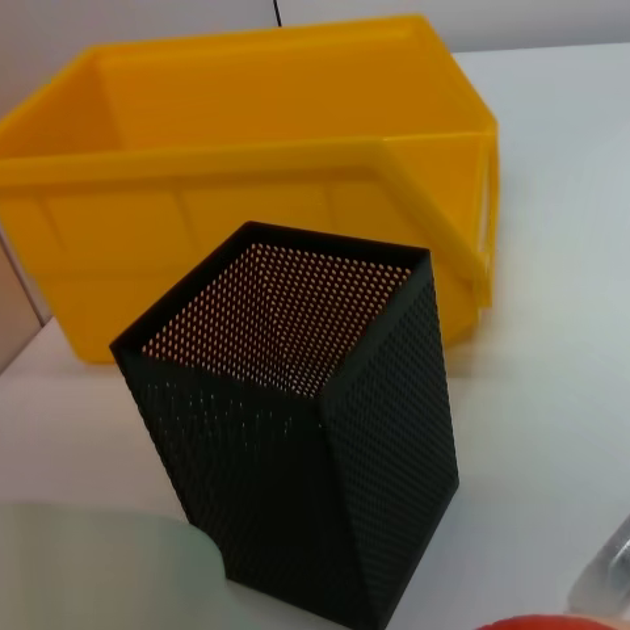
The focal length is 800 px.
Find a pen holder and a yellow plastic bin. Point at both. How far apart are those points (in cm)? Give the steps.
Pen holder: pixel (284, 373), depth ≈ 29.7 cm
Yellow plastic bin: pixel (74, 177), depth ≈ 32.2 cm
Offset in the image plane ≈ 11.5 cm
Depth offset = 32.2 − 29.7 = 2.5 cm
Straight-line distance = √(offset in the image plane² + depth offset²) = √(11.5² + 2.5²) = 11.8 cm
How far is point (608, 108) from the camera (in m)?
0.558
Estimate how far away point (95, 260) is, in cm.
35.3
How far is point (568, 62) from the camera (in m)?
0.632
